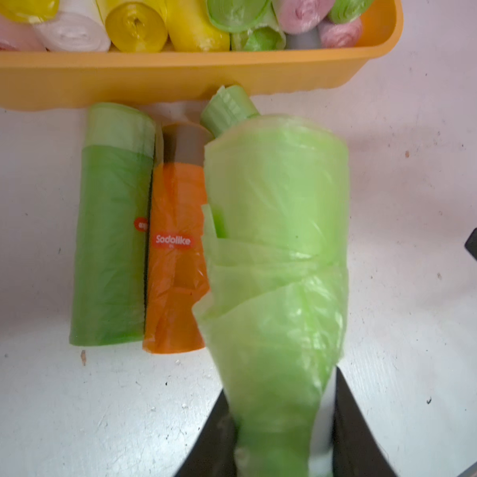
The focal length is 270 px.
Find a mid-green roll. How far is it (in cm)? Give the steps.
Position in the image: (234, 15)
Edges: (208, 16), (263, 16)
Apparent size = 263 - 208 = 55 px
True size ≈ 3.9 cm
Distance = focal length * true size / apparent size = 270 * 3.9 / 55 = 19.1 cm
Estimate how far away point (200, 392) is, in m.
0.205
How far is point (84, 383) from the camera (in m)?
0.182
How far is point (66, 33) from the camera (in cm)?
18.4
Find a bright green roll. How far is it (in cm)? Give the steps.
Position in the image: (264, 37)
Edges: (232, 48), (279, 26)
Apparent size = sqrt((279 - 232)^2 + (48 - 26)^2) = 52 px
True size ≈ 4.1 cm
Distance = focal length * true size / apparent size = 270 * 4.1 / 52 = 21.3 cm
